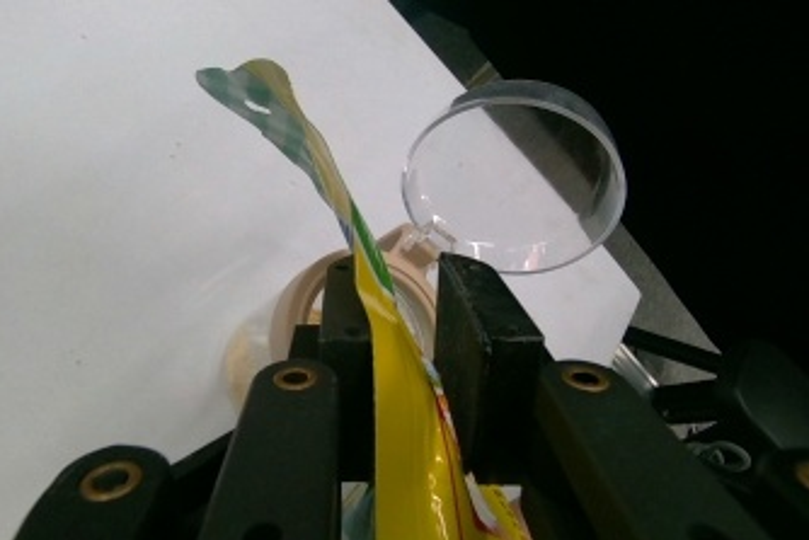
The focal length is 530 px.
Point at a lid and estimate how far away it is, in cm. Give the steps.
Pixel: (517, 182)
Edge pixels: (419, 138), (621, 213)
Size in pixels = √((621 − 419)² + (213 − 138)²) = 215 px
True size ≈ 7.7 cm
Depth = focal length × true size / size in pixels = 530 × 7.7 / 215 = 19.0 cm
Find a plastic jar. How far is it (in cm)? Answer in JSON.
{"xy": [289, 301], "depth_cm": 20.4}
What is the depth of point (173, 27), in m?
0.32
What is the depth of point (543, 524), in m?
0.07
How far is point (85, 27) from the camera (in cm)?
29.0
